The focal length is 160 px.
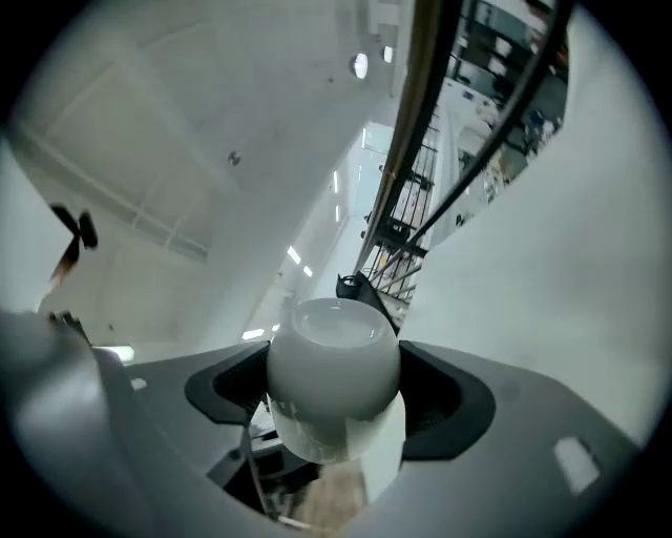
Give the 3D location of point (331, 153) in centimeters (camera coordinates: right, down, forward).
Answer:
(-10.0, -228.9, 279.7)

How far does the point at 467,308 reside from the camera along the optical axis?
249 millimetres

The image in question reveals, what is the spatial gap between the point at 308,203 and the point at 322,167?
0.86 meters

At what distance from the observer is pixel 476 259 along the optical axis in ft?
0.90

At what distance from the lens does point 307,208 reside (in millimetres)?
2578

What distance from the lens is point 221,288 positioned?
7.147 ft

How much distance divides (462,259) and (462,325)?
16.6 centimetres

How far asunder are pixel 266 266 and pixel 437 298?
2.40 m

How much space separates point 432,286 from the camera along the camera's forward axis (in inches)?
16.77

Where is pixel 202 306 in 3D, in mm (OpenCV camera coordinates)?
(-2204, 638, 2113)

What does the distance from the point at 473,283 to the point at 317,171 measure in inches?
123.41

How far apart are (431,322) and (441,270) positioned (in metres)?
0.15

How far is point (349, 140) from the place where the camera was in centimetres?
295.5

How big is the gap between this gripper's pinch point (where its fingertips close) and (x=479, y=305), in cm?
28.7

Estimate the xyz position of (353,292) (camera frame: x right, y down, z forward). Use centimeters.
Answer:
(10.9, 16.1, 100.2)

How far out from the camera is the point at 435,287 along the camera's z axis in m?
0.41

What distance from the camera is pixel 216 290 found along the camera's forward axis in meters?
2.16

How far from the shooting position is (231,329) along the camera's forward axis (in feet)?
7.00

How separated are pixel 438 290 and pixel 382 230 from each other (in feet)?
1.46
